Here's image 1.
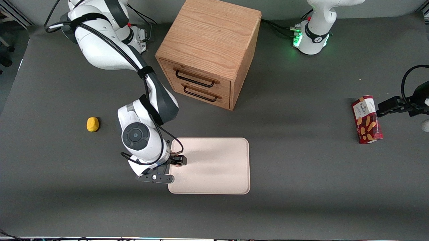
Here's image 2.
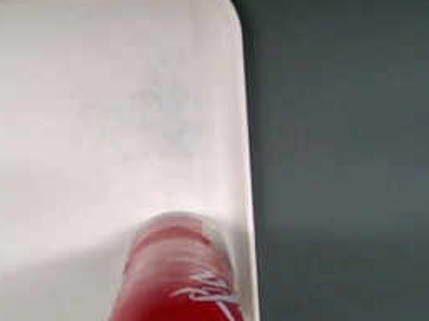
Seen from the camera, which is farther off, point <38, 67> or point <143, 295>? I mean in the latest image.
Point <38, 67> is deeper.

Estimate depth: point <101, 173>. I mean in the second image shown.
321 mm.

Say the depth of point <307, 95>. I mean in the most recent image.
I'd estimate 323 mm.

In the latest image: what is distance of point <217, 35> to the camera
Its depth is about 313 mm.

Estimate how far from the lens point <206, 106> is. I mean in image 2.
Maybe 320 mm.

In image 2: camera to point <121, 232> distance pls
Its depth is about 326 mm.

